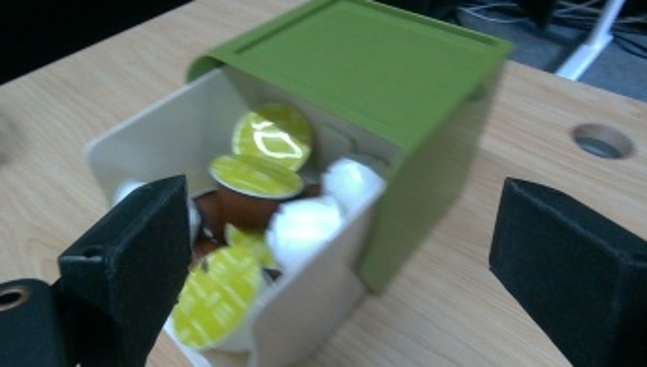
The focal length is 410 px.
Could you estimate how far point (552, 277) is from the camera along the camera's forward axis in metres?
0.08

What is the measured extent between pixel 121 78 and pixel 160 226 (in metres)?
0.45

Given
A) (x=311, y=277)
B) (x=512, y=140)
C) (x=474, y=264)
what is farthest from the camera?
(x=512, y=140)

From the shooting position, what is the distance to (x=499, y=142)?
0.38 metres

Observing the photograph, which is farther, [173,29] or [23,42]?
[23,42]

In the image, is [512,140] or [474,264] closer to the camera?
[474,264]

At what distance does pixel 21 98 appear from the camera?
433mm

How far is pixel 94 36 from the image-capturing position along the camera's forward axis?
2.826ft

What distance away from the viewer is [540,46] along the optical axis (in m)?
1.68

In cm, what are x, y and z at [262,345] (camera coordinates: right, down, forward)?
(-2.6, 6.8, 17.0)

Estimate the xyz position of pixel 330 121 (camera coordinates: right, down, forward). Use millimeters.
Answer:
(4, -40, 263)

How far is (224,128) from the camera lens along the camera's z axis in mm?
272

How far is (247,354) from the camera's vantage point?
0.652 feet

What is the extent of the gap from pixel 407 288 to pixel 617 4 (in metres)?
1.73

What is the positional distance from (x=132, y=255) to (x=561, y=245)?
7.7 cm

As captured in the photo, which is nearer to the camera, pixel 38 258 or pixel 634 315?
pixel 634 315

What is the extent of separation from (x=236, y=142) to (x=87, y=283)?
223mm

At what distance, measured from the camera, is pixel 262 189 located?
22.0cm

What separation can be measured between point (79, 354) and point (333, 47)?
22.1 centimetres

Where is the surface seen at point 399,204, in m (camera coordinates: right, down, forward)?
(0.038, 0.010, 0.209)

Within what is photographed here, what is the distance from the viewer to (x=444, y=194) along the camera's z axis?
0.935ft

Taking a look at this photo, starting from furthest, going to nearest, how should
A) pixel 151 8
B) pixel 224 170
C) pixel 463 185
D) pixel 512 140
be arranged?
pixel 151 8, pixel 512 140, pixel 463 185, pixel 224 170

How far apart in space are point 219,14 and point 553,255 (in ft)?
1.92
